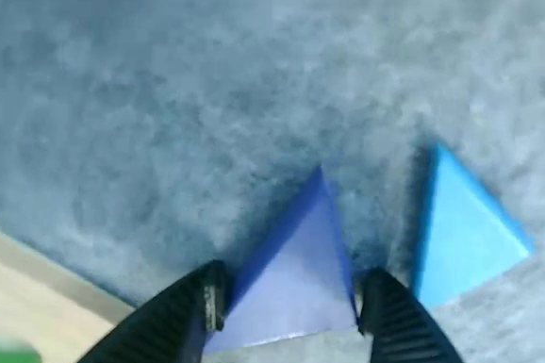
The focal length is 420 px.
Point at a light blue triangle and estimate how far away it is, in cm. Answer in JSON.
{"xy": [459, 229], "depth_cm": 9.7}
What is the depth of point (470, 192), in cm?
9.2
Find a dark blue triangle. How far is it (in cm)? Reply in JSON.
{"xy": [294, 272], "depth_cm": 10.5}
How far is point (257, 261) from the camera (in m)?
0.108
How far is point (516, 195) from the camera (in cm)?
10.2
